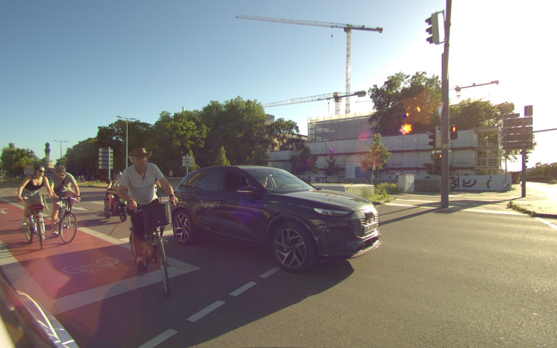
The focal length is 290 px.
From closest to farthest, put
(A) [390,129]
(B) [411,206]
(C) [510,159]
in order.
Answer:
(B) [411,206]
(A) [390,129]
(C) [510,159]

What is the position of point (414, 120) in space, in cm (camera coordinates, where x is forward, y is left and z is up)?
(5699, -2768, 1005)

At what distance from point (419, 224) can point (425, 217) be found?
1.37 m

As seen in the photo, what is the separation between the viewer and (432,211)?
10.4 meters

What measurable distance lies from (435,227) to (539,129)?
2379cm

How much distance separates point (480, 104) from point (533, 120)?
144 ft

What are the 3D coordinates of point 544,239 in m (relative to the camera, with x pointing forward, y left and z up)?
(6.04, -5.65, -1.35)

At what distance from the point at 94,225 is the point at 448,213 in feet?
37.6

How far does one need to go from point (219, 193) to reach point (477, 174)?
52.0 m

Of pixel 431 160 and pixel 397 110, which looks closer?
pixel 431 160

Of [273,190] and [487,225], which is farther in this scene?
[487,225]

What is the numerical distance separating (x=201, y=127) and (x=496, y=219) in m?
72.8

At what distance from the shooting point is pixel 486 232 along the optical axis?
22.4 ft

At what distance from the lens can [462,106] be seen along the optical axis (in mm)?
61019

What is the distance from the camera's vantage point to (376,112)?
5915 cm

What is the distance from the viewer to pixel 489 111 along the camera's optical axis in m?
56.6

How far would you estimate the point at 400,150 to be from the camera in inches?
1862

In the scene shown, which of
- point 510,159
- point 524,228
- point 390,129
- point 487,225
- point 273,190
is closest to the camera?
point 273,190

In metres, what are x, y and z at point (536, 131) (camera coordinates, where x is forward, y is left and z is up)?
(23.40, -21.20, 3.30)

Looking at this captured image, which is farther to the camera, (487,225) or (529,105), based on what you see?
(529,105)

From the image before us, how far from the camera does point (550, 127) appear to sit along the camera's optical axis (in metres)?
23.0

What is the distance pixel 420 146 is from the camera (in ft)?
152

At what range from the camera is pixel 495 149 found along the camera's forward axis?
4400cm
